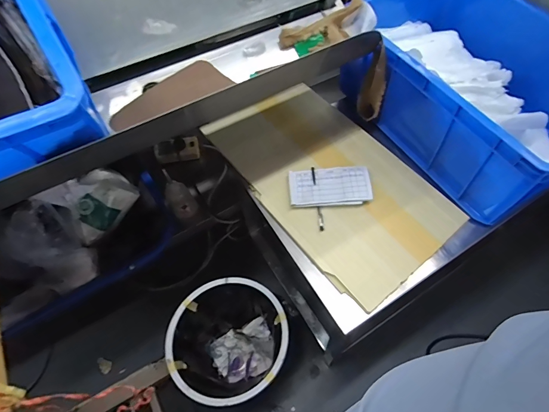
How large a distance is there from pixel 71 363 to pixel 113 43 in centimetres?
86.5

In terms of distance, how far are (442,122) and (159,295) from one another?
0.957 meters

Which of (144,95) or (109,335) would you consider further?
(109,335)

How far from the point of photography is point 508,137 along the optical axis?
49.7cm

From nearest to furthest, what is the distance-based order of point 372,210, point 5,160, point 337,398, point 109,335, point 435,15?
point 5,160, point 372,210, point 435,15, point 337,398, point 109,335

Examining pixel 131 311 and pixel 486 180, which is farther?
pixel 131 311

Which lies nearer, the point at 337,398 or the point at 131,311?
the point at 337,398

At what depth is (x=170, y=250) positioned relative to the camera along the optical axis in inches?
44.15

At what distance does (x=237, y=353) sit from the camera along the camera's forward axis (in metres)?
0.985

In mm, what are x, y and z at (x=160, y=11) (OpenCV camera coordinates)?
(-193, -335, 611)

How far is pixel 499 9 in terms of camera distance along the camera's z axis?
78.9 centimetres

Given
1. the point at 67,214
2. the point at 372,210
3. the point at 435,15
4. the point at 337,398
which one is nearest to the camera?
the point at 372,210

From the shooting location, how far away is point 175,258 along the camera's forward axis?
1.127 metres

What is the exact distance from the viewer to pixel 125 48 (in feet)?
2.004

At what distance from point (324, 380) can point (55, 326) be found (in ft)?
2.519

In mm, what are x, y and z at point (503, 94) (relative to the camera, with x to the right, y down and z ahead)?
(462, -225, 646)

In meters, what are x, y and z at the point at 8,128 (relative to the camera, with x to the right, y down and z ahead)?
(-0.261, -0.076, 0.366)

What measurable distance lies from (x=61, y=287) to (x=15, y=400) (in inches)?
15.80

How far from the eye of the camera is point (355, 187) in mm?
671

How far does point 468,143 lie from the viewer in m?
0.582

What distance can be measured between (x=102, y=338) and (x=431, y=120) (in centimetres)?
106.5

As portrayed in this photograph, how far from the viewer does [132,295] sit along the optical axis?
3.614ft

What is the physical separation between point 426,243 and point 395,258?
0.071 metres
